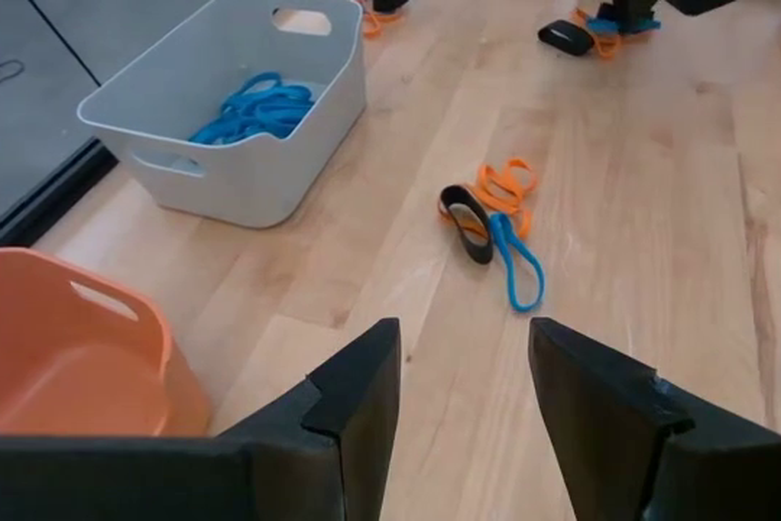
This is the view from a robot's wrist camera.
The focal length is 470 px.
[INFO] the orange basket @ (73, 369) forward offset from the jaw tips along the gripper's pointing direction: 14 cm
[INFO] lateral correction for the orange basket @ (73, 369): Left
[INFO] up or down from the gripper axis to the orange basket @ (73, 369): Down
